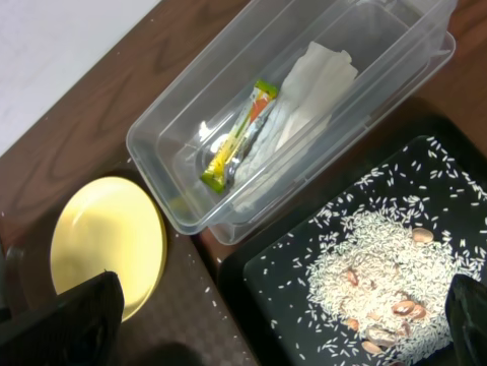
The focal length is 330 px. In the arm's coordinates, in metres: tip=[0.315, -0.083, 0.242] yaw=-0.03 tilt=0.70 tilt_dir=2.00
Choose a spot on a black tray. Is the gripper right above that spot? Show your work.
Black tray: at (259, 303)
Spot straight below the gripper: (369, 262)
Offset right in the picture ≈ -0.117 m
Offset up in the picture ≈ -0.046 m
Picture right, in the arm's axes = (cos(yaw), sin(yaw)) = (cos(-0.03), sin(-0.03)) = (1.000, -0.030)
Picture up, in the arm's axes = (-sin(yaw), cos(yaw)) = (0.030, 1.000)
Move = offset right * picture right + offset up * picture up = -0.117 * (1.000, -0.030) + (-0.046) * (0.030, 1.000) = (-0.118, -0.042) m
Target = tip + move = (0.315, -0.083) + (-0.118, -0.042) = (0.197, -0.125) m
Length of the move = sqrt((-0.118)^2 + (-0.042)^2) = 0.125 m
Lined up (within 0.02 m)? 0.125 >= 0.02, so no
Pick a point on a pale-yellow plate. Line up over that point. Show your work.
Pale-yellow plate: at (108, 235)
Spot straight below the gripper: (369, 262)
Offset right in the picture ≈ -0.336 m
Offset up in the picture ≈ 0.027 m
Picture right, in the arm's axes = (cos(yaw), sin(yaw)) = (cos(-0.03), sin(-0.03)) = (1.000, -0.030)
Picture up, in the arm's axes = (-sin(yaw), cos(yaw)) = (0.030, 1.000)
Move = offset right * picture right + offset up * picture up = -0.336 * (1.000, -0.030) + 0.027 * (0.030, 1.000) = (-0.335, 0.037) m
Target = tip + move = (0.315, -0.083) + (-0.335, 0.037) = (-0.020, -0.046) m
Length of the move = sqrt((-0.335)^2 + 0.037^2) = 0.337 m
Already lined up (within 0.02 m)? 0.337 >= 0.02, so no
